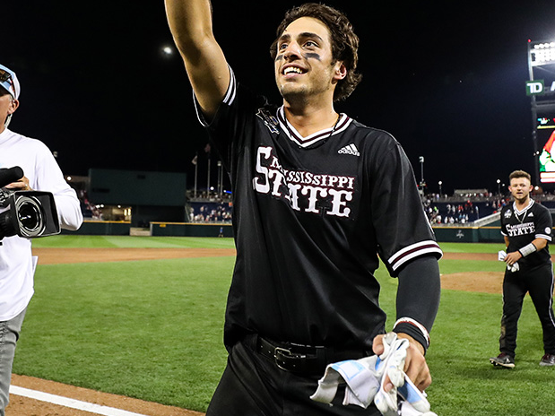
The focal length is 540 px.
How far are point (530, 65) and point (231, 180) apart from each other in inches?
2040

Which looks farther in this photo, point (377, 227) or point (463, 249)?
point (463, 249)

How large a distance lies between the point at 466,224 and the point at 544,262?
49.2 metres

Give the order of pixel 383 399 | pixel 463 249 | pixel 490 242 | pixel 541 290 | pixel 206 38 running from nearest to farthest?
pixel 383 399 → pixel 206 38 → pixel 541 290 → pixel 463 249 → pixel 490 242

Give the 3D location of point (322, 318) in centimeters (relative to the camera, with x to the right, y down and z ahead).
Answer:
(15, 37, 191)

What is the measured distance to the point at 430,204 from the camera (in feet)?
198

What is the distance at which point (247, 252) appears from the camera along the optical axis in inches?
81.1

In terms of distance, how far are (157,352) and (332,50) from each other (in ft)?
19.4

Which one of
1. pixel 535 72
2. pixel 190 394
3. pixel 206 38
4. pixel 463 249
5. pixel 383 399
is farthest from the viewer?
pixel 535 72

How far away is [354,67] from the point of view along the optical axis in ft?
7.94

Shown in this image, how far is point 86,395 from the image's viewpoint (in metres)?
5.45

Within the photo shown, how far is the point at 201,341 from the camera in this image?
7993mm

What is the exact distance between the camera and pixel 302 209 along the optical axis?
6.49 ft

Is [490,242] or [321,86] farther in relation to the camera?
[490,242]

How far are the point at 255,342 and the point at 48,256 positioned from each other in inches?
873

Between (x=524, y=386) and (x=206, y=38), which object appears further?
(x=524, y=386)

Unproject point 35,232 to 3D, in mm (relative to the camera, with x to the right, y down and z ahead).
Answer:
(-1024, 101, 2265)

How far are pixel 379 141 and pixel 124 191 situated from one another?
192ft

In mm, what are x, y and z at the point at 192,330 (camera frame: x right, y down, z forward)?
(-1364, 1915, 8772)

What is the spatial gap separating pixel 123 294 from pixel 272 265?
11.2 m

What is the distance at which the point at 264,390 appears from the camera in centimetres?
190

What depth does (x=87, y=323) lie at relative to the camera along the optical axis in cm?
913

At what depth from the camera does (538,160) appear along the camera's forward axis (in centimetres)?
4486
